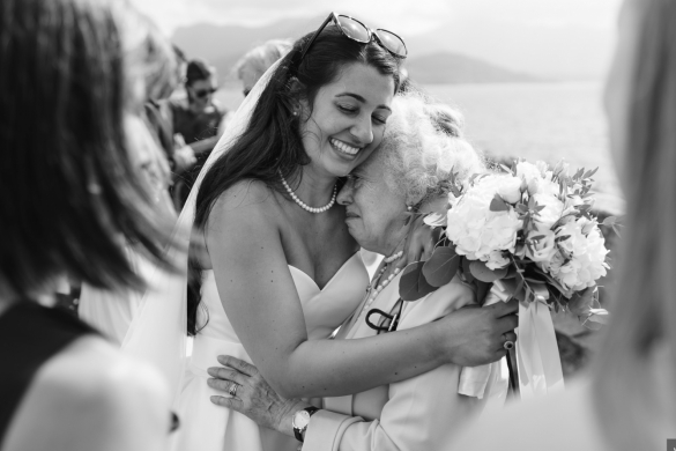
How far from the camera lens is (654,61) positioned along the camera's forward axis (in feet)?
2.23

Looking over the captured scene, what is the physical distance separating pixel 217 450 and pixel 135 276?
1645 millimetres

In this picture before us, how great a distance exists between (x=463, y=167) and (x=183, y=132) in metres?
5.36

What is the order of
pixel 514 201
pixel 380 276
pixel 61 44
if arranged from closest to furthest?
pixel 61 44
pixel 514 201
pixel 380 276

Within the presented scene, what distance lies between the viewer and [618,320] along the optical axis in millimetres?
711

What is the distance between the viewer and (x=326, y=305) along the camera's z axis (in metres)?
2.57

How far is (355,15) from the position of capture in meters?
2.73

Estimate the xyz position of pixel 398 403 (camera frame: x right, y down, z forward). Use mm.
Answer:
(198, 585, 2184)

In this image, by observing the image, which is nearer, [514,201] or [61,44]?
[61,44]

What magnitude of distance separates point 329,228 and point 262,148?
0.42 meters

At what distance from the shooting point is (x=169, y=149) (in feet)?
19.7

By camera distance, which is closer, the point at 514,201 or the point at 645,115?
the point at 645,115

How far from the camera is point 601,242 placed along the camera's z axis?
2137mm

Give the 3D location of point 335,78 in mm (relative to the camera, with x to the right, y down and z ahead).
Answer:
(-9, -572, 2595)

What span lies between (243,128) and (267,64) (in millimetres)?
1201

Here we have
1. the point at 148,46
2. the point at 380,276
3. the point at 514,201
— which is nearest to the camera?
the point at 148,46

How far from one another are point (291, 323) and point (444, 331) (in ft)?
1.73

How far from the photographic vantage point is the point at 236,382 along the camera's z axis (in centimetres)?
253

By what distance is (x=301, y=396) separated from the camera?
2351 millimetres

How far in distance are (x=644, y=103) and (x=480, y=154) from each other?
6.67 feet

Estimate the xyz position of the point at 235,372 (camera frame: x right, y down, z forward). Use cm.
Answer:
(-40, 57, 256)

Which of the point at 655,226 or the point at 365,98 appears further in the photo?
the point at 365,98

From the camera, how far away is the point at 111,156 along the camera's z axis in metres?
0.97
